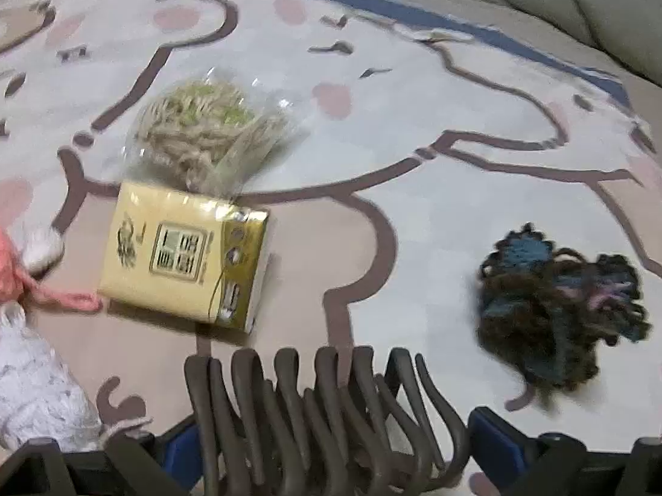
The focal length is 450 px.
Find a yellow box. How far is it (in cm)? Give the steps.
Pixel: (183, 255)
Opposite edges: (173, 313), (199, 195)
Apparent size = sqrt((199 - 173)^2 + (313 - 195)^2) = 121 px
Real size ≈ 5.2 cm
Depth = focal length * real size / apparent size = 450 * 5.2 / 121 = 19.3 cm
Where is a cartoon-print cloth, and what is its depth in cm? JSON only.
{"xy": [442, 143], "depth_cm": 30.0}
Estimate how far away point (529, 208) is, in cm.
28.5
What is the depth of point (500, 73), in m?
0.36
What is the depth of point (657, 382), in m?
0.24
